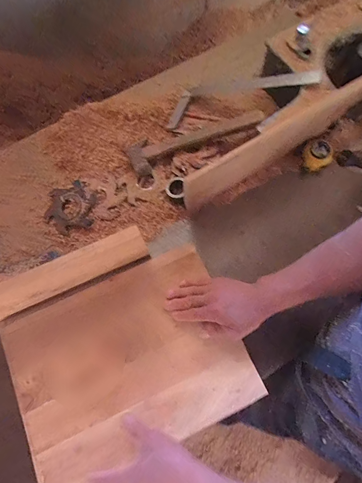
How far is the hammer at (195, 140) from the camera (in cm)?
62.3
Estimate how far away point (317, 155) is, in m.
0.59
